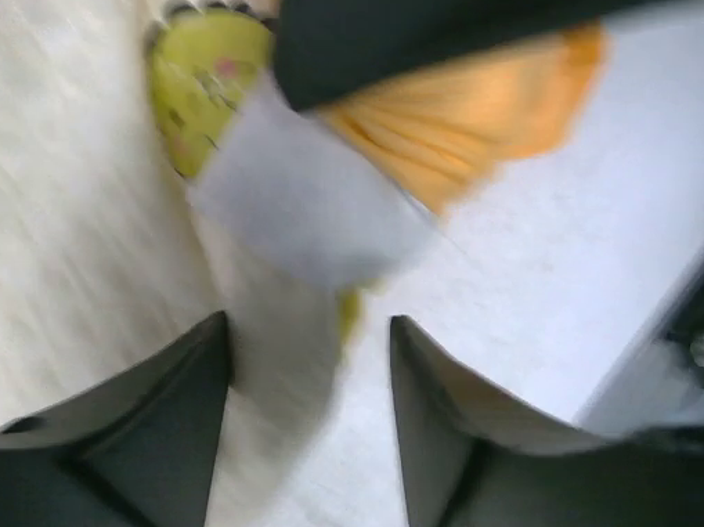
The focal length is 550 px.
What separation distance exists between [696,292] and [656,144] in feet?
0.354

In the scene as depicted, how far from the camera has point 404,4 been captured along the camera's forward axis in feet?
0.280

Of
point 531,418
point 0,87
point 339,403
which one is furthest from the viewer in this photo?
point 339,403

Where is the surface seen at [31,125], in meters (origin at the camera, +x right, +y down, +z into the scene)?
(-0.124, -0.053, 0.204)

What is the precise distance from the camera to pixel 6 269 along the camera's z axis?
206 millimetres

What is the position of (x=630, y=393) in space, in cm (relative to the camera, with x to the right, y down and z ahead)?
(18.4, 8.6, 36.5)

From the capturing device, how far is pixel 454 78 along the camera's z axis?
0.155 meters

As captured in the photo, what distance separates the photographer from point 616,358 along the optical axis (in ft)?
1.166

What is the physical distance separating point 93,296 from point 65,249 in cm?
2.2

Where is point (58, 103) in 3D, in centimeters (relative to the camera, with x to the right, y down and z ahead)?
(-11.4, -6.2, 20.6)

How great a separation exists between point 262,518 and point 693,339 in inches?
12.03

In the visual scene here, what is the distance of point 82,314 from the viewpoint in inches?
8.61

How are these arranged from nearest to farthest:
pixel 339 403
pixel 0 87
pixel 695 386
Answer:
1. pixel 0 87
2. pixel 339 403
3. pixel 695 386

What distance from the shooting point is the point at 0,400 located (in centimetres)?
21.0

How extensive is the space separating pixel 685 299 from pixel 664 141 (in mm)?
108

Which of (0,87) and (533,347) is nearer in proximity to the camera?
(0,87)

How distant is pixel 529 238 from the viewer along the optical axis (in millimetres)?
314

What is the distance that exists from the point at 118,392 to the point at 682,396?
0.410 meters

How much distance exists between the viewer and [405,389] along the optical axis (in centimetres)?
11.3

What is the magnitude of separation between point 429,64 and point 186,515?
9.1 cm

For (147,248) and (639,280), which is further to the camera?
(639,280)

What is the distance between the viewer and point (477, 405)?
0.085 meters

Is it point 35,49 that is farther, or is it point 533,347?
point 533,347
